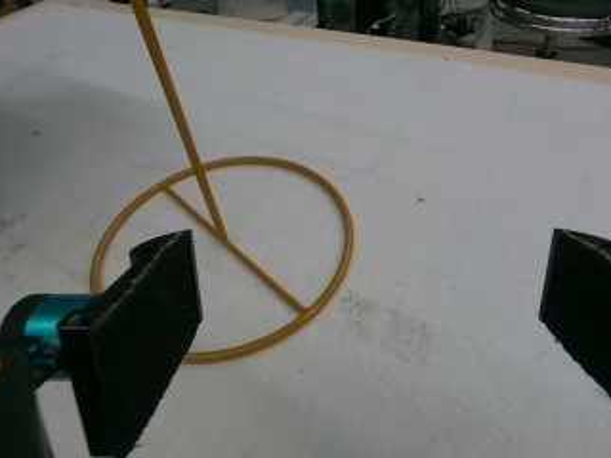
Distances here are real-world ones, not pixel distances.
Operator: The spot at pixel (512,144) from the spot at pixel (294,333), distance? Tell me briefly.
Robot: Looks like 211 millimeters.
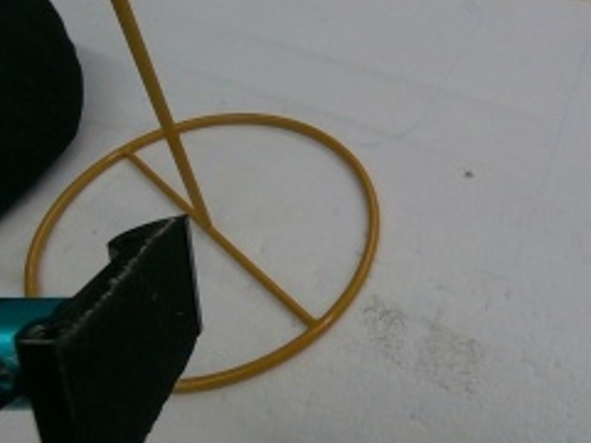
Operator: The spot at pixel (139,52) from the spot at pixel (65,67), distance? Tell me briefly.
Robot: Looks like 129 millimeters.
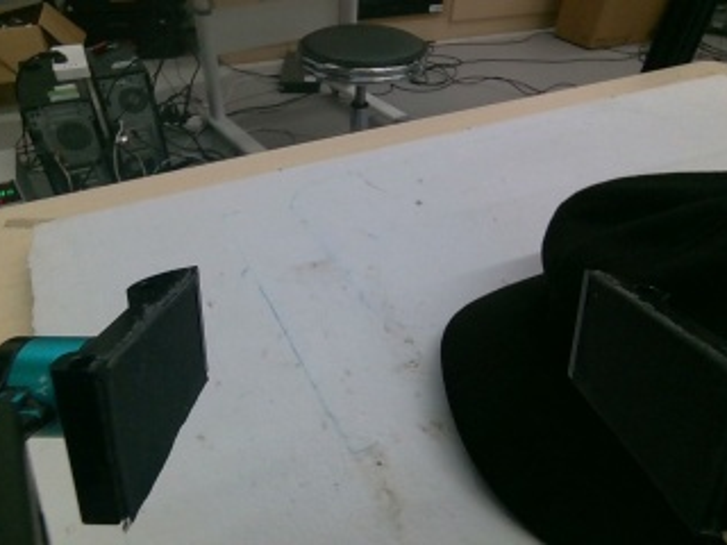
Operator: The spot at pixel (166,71) from the spot at pixel (437,264), distance? Tell me briefly.
Robot: Looks like 2309 millimeters.
